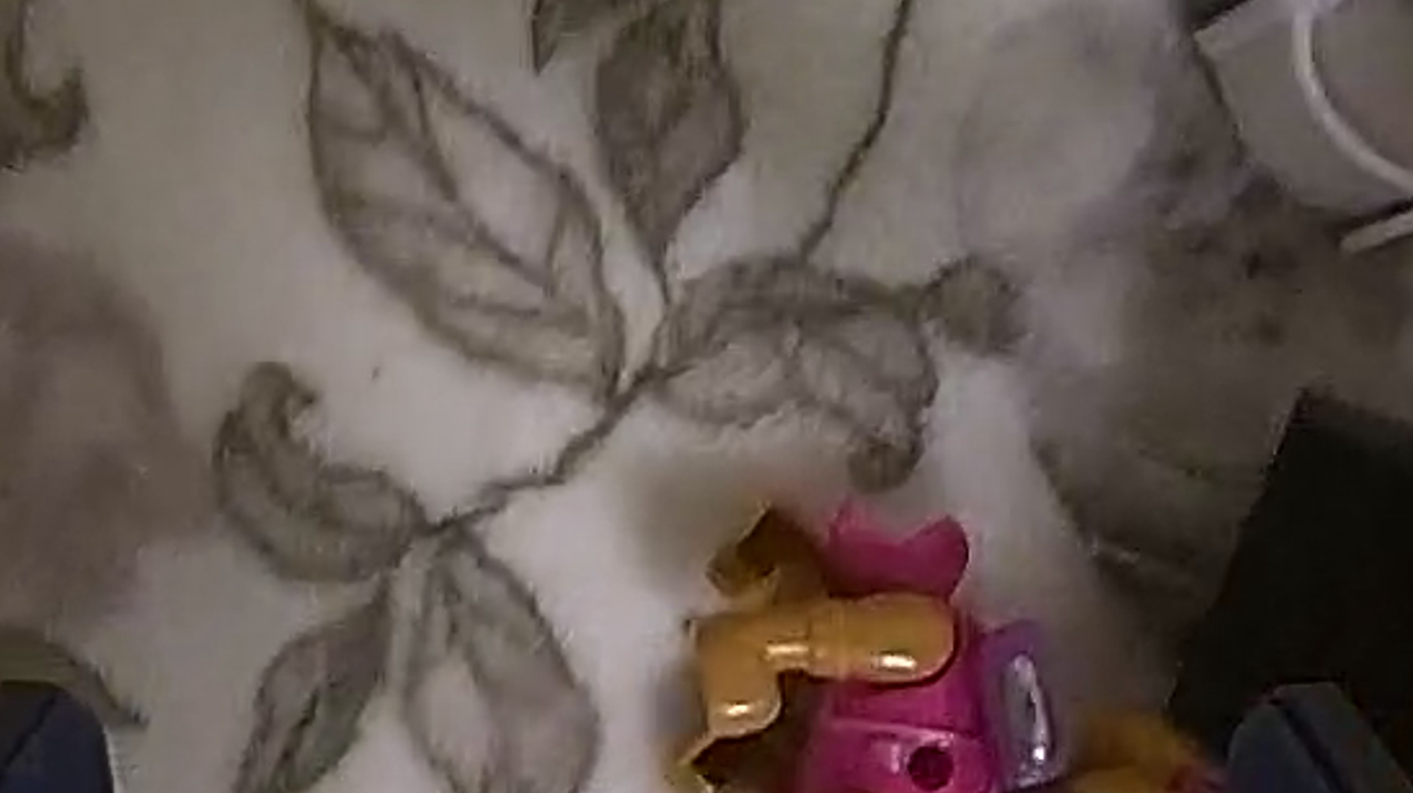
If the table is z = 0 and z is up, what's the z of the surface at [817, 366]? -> 0.0 cm
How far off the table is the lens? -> 18.5 cm
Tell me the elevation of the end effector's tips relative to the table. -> 5.0 cm
